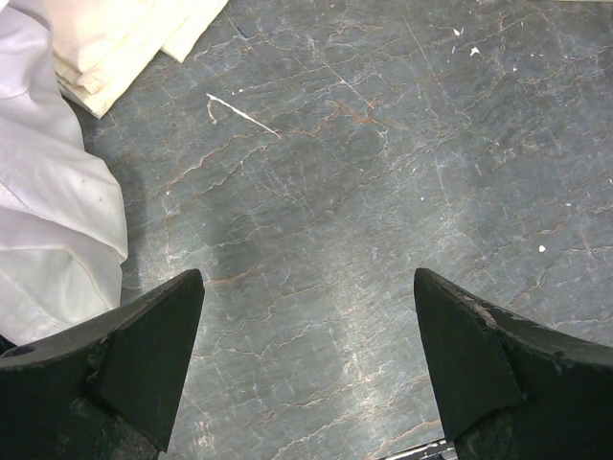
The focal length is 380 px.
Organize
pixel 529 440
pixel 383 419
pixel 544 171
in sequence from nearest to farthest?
1. pixel 529 440
2. pixel 383 419
3. pixel 544 171

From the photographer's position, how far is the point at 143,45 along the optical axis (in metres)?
0.284

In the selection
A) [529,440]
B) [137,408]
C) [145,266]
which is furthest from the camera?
[145,266]

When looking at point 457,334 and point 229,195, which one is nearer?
point 457,334

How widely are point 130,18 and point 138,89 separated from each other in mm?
51

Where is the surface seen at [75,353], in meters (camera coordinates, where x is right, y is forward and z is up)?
(-0.046, 0.072, -0.024)

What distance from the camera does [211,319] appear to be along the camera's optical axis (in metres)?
0.299

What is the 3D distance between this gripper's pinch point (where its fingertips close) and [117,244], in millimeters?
160

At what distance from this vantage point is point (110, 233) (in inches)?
9.41

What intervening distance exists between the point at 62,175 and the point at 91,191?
1.8cm

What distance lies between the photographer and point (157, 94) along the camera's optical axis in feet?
0.974

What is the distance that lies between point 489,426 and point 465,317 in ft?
0.085

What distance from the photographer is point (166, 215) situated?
0.968ft

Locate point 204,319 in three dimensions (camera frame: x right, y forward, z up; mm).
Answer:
(-86, 298, -72)

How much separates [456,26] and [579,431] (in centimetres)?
38.2

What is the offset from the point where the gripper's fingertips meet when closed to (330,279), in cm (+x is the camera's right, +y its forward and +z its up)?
(1.8, 17.1, -2.3)

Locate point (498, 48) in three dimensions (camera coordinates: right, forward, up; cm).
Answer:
(18.2, 36.2, 17.7)

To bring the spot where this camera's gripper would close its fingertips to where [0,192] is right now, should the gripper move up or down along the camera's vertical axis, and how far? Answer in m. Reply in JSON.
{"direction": "up", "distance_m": 0.038}

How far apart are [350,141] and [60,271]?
24.7 centimetres

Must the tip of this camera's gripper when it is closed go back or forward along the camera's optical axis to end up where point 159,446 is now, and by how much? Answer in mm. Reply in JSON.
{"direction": "back", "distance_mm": 44}

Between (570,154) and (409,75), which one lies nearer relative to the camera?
(409,75)

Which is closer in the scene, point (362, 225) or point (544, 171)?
point (362, 225)

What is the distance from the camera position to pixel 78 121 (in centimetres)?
26.2

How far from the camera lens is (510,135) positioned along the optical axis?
0.361m

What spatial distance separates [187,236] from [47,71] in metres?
0.145

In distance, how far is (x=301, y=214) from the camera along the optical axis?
31.7 cm

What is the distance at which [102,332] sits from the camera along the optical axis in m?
0.086
